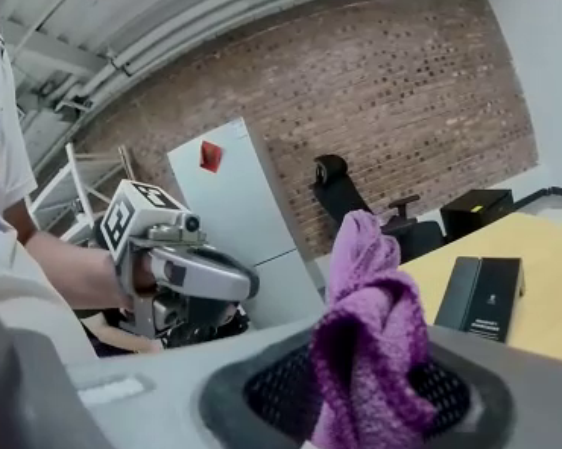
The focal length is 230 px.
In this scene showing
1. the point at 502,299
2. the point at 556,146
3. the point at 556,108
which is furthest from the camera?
the point at 556,146

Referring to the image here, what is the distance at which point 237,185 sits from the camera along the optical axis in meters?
1.327

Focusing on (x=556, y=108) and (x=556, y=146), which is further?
(x=556, y=146)

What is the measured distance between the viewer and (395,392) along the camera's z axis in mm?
59

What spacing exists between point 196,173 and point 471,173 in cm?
212.9

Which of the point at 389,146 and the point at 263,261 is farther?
the point at 389,146

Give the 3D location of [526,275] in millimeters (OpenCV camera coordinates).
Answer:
(459, 114, 276)

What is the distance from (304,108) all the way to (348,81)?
1.371ft

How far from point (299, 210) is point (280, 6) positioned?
1729mm

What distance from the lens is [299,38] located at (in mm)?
1573

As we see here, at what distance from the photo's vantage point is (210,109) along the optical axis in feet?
6.072

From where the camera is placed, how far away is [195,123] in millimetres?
1902

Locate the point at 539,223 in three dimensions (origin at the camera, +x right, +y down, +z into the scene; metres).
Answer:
(0.666, 0.010, 0.356)

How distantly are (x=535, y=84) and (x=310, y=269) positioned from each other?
2.562m

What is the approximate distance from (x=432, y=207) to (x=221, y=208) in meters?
1.648

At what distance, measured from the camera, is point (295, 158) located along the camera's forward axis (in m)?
1.811

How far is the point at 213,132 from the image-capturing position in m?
1.279

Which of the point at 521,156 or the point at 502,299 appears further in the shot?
the point at 521,156

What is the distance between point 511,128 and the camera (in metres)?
1.292

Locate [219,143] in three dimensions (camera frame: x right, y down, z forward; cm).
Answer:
(-35.5, -43.9, 128.7)

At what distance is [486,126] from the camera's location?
1.368 m

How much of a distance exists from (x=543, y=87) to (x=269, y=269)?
8.844ft

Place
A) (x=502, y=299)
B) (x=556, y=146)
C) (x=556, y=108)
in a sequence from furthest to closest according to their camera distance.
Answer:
(x=556, y=146), (x=556, y=108), (x=502, y=299)
